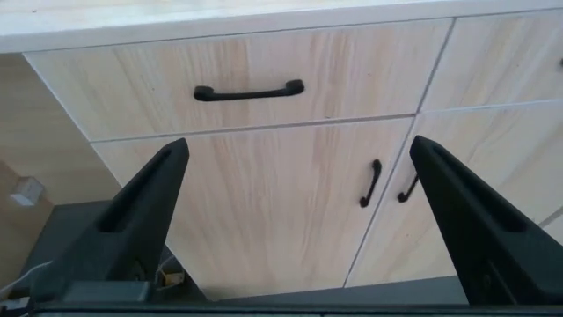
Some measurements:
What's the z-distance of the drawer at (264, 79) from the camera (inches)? 13.2 inches
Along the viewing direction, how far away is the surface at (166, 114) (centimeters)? 36.2 centimeters
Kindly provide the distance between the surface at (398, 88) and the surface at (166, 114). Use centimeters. 29.7 centimeters
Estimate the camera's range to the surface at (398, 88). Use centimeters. 37.0 centimeters
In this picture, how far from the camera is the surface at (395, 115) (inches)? 16.2 inches
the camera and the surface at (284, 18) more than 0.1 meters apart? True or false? True
